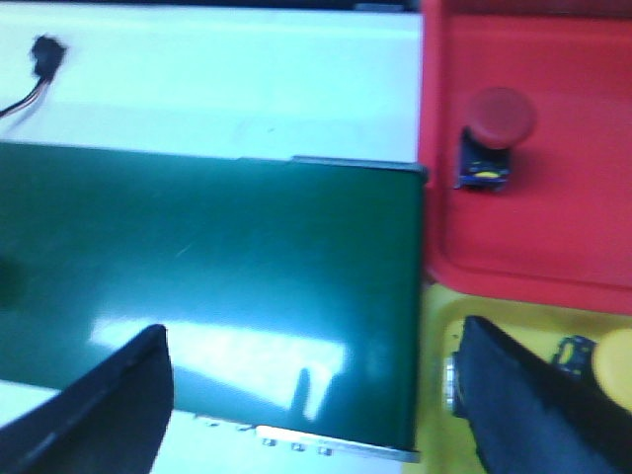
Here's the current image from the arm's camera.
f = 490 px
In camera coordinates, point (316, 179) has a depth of 285 mm.
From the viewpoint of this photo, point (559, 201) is 336 mm away.
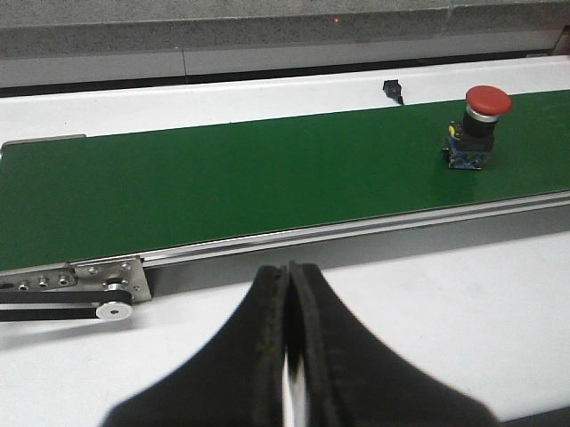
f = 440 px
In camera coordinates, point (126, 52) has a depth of 574 mm.
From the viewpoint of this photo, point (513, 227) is 468 mm away.
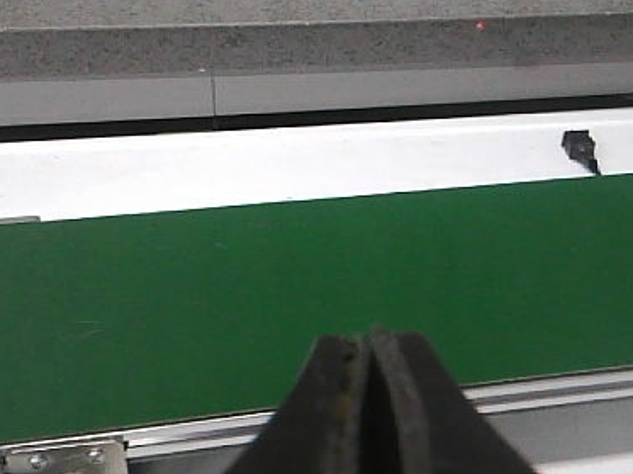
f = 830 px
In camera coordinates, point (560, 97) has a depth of 703 mm.
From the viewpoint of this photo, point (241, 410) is 391 mm away.
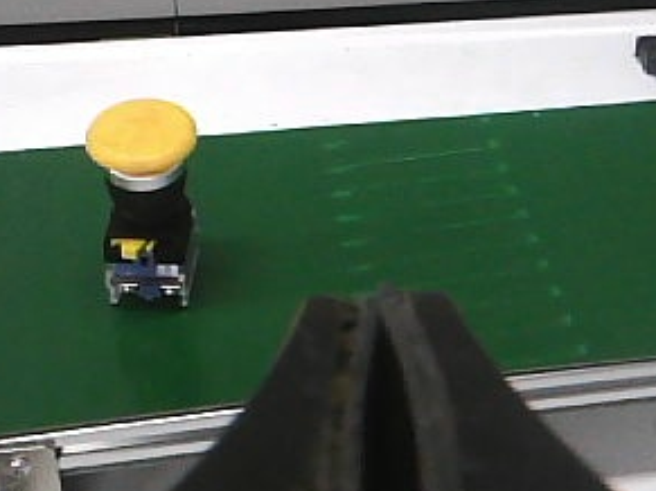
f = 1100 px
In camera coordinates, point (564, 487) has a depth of 81 mm.
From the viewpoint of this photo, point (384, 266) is 443 mm away.
